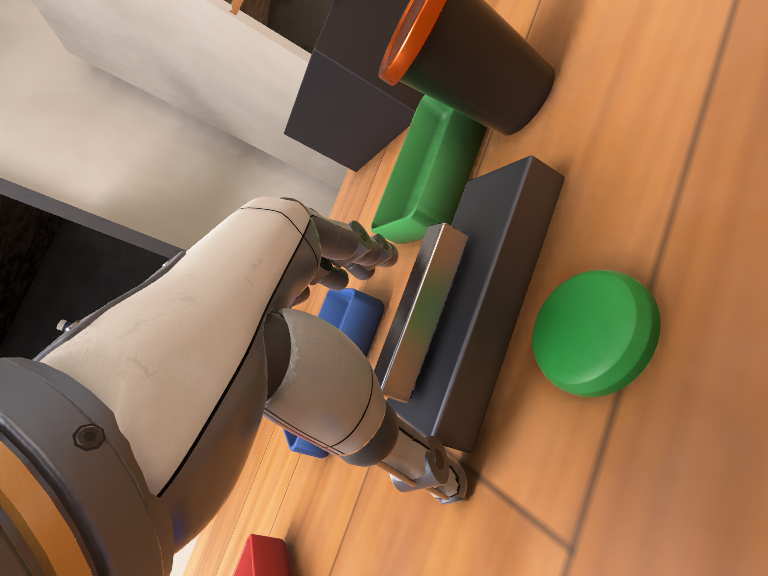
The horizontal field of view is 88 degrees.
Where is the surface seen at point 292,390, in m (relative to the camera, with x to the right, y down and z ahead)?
(-0.022, 0.025, 0.096)

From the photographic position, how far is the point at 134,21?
1.131m

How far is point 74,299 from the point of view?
1.552 metres

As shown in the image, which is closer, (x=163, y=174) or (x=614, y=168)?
(x=614, y=168)

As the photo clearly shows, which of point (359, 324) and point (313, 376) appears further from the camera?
point (359, 324)

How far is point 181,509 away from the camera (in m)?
0.069

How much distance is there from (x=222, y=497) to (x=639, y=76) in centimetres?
20.7

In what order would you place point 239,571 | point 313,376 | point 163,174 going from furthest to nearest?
point 163,174
point 239,571
point 313,376

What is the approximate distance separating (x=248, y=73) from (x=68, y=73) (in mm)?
1007

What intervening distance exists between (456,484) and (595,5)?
0.824 feet

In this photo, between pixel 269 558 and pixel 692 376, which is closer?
pixel 692 376

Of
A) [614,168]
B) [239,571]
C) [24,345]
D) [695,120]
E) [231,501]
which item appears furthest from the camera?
[24,345]

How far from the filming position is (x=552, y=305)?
0.145m

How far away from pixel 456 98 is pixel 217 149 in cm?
185.7

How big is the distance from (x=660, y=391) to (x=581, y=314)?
3.1 cm

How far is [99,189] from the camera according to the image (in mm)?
1659

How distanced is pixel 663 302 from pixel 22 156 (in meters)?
2.147

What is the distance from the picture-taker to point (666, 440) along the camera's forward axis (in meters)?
0.105

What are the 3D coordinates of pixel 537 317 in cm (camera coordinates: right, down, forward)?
(5.7, 1.1, 15.0)

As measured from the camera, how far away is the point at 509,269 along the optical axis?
171 mm

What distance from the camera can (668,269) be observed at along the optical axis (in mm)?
122

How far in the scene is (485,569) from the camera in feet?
0.458

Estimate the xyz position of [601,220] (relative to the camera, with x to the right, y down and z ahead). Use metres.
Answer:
(0.084, -0.026, 0.154)
